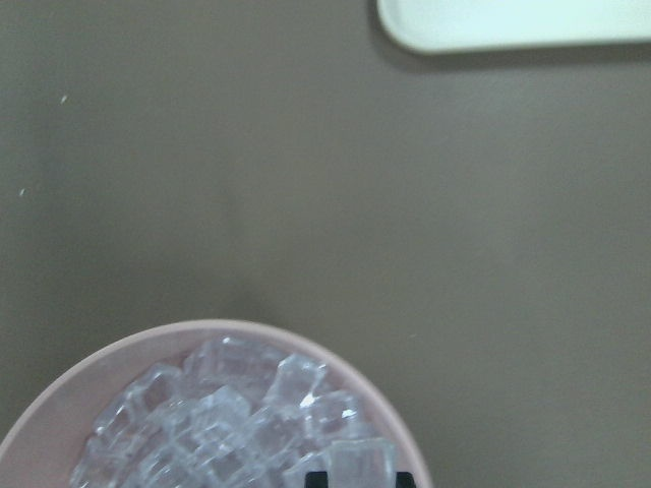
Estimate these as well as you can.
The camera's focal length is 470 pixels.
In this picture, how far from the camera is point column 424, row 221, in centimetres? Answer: Looks like 28.7 cm.
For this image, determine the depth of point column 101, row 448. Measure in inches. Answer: Point column 101, row 448 sits about 9.1 in away.
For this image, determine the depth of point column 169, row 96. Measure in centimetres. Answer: Roughly 29.3 cm.
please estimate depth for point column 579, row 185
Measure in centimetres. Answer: Estimated at 28.9 cm.
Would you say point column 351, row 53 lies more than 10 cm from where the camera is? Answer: yes
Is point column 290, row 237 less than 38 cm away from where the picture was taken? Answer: yes
